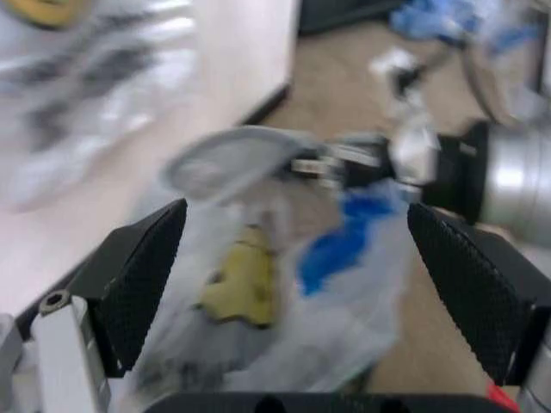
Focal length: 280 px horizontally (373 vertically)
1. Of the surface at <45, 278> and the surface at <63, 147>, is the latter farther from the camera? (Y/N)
N
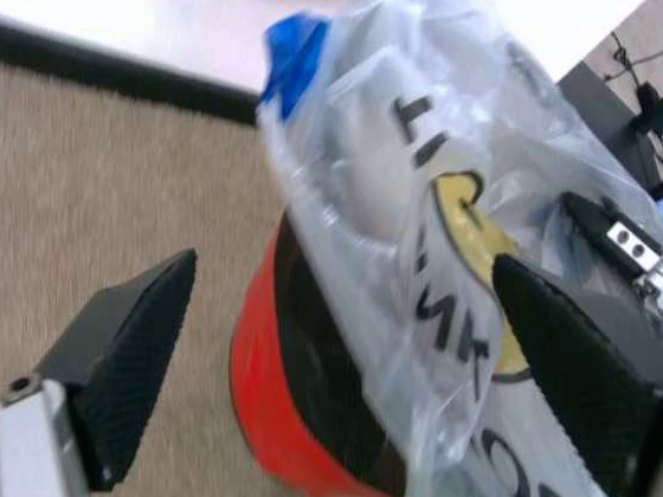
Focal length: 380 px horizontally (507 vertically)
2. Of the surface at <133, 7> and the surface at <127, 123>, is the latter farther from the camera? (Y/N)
Y
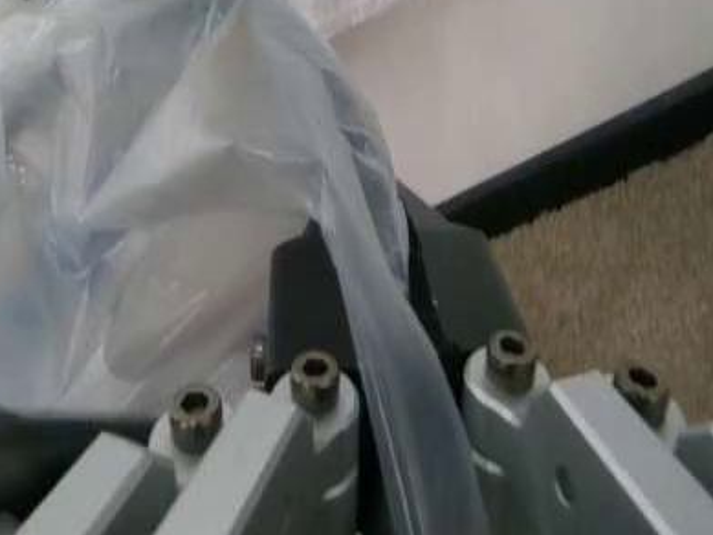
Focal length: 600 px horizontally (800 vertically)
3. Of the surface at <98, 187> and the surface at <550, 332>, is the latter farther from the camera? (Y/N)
Y
